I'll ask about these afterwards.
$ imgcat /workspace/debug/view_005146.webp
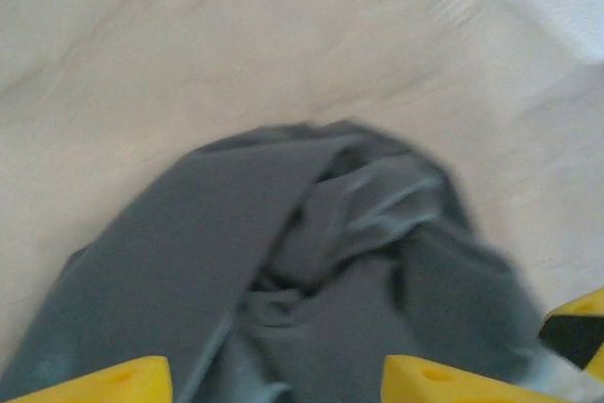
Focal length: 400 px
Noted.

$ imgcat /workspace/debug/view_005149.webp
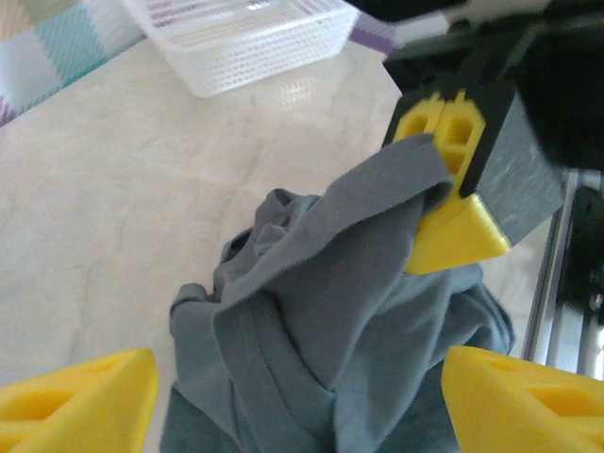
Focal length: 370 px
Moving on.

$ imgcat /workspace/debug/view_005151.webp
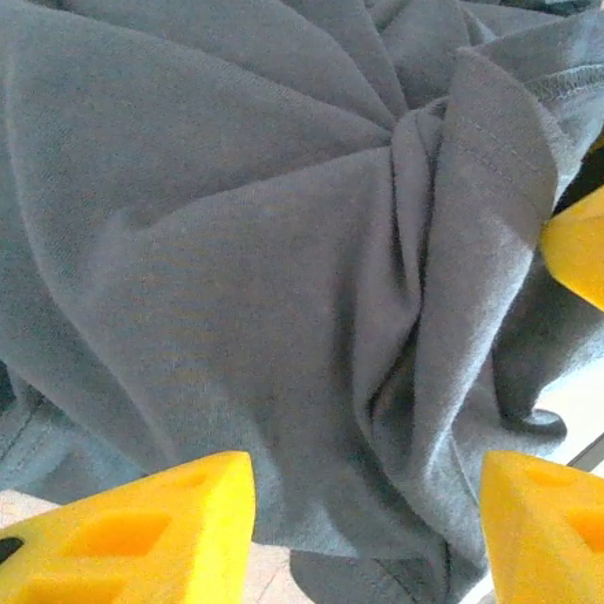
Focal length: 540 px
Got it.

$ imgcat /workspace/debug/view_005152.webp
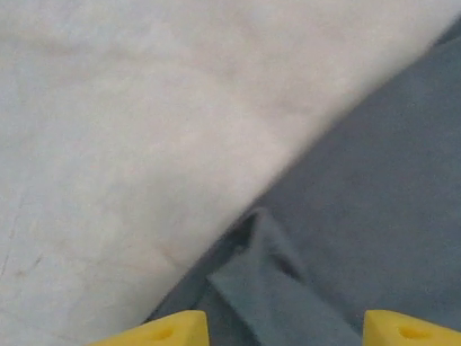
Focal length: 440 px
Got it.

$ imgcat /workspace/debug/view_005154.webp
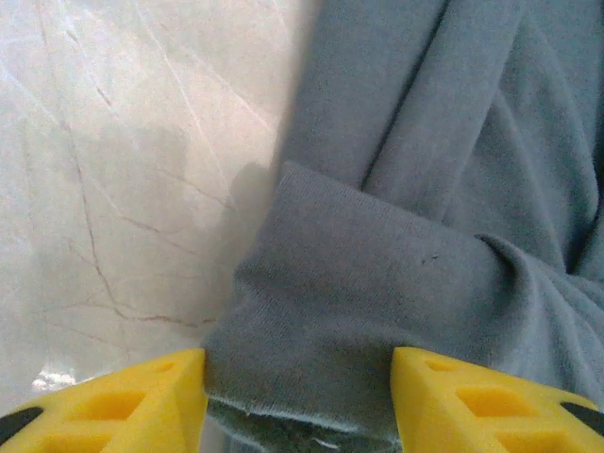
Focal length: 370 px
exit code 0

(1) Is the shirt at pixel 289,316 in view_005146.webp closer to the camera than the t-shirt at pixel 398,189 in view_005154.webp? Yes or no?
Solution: No
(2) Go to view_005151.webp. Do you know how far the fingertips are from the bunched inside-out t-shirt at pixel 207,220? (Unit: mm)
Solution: 76 millimetres
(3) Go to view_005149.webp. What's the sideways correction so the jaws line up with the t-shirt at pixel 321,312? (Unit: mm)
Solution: Right: 10 millimetres
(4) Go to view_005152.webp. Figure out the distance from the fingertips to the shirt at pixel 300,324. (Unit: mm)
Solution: 102 millimetres
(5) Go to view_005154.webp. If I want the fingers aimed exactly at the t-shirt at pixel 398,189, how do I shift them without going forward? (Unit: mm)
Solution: Right: 33 millimetres and up: 30 millimetres
